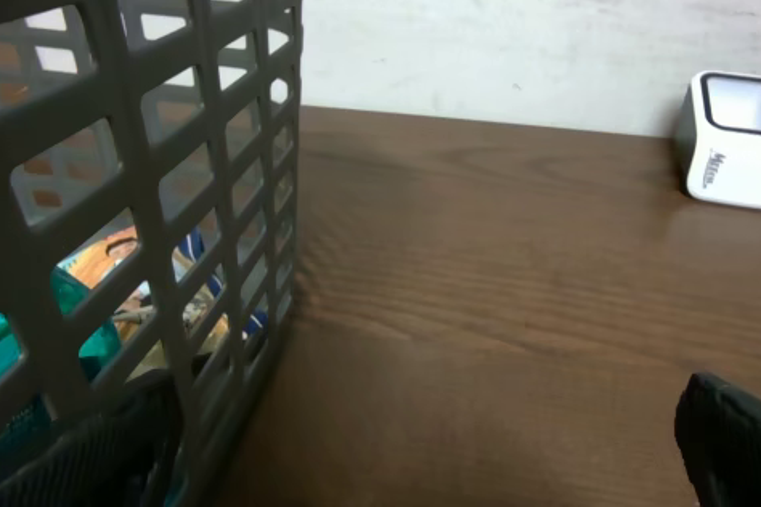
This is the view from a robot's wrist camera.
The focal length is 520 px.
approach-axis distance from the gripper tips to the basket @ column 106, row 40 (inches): 1.4
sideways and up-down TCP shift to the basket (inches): left by 2.4, up by 2.3
